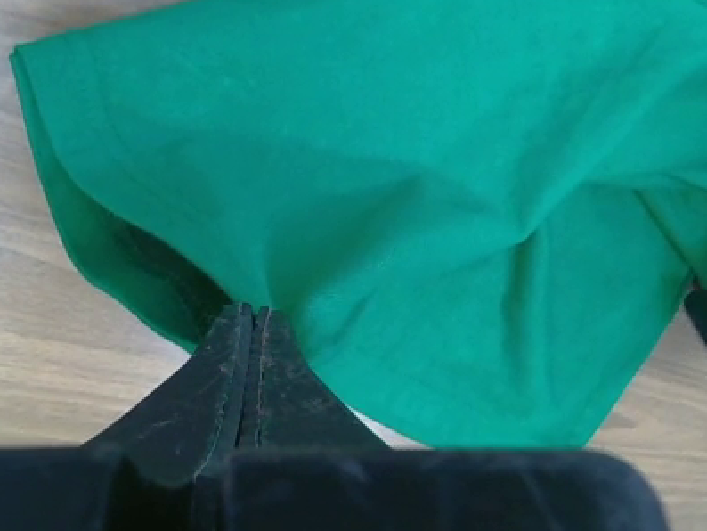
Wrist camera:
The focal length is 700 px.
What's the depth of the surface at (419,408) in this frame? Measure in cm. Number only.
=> 33.1
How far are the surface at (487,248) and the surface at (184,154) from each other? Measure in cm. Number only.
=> 14.0
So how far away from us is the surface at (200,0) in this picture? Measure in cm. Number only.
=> 23.7
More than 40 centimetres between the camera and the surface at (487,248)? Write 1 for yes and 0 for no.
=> 0
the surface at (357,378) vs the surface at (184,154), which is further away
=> surface at (357,378)
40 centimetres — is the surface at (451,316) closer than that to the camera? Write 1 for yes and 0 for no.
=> 1
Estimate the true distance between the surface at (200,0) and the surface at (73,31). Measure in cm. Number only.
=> 4.5
